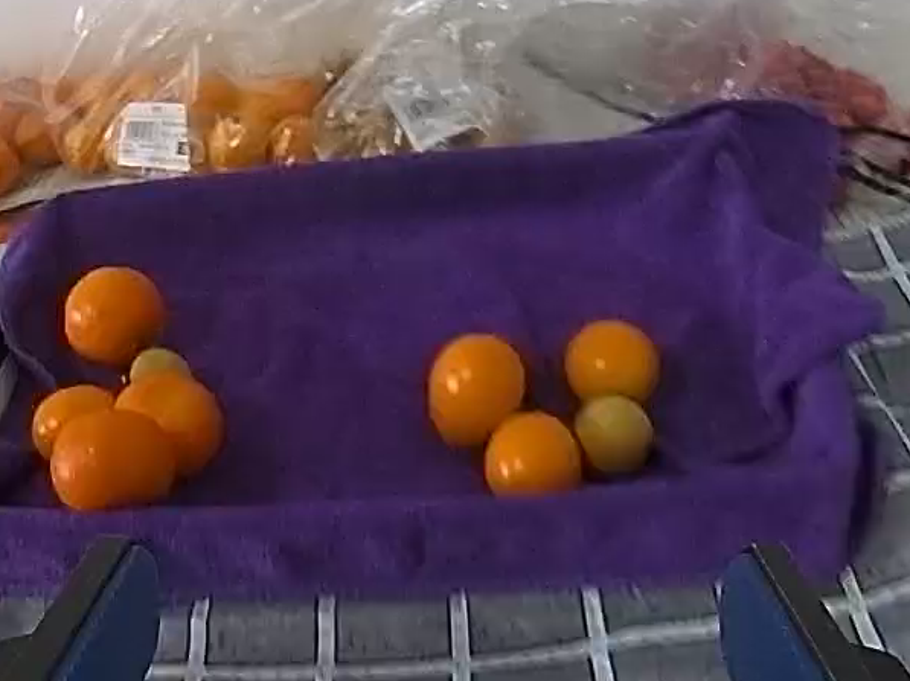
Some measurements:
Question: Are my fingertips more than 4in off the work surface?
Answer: Yes.

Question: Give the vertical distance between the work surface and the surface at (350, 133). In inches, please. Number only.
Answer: 1.7

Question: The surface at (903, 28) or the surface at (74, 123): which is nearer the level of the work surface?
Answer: surface at (74, 123)

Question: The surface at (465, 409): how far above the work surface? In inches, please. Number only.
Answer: 1.2

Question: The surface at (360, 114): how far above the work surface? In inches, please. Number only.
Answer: 2.1

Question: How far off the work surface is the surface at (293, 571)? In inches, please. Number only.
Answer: 0.6

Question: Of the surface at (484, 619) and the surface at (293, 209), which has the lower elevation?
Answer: surface at (484, 619)

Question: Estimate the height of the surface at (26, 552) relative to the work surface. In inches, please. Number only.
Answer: 0.9

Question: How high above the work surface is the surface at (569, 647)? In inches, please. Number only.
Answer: 0.0

